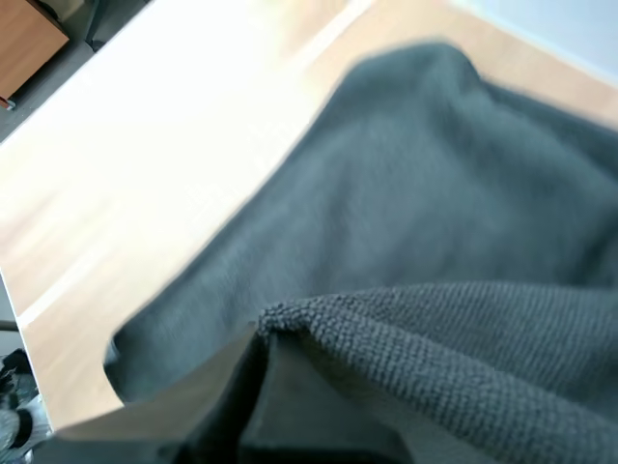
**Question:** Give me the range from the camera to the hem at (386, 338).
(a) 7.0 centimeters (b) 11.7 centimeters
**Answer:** b

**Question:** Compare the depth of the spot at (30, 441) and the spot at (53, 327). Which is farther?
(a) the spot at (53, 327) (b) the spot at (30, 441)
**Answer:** b

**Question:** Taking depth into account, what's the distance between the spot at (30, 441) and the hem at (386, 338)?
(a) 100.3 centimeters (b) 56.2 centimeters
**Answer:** a

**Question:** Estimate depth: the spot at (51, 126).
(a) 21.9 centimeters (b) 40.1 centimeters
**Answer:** b

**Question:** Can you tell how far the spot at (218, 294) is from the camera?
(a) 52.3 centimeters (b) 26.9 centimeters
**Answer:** b

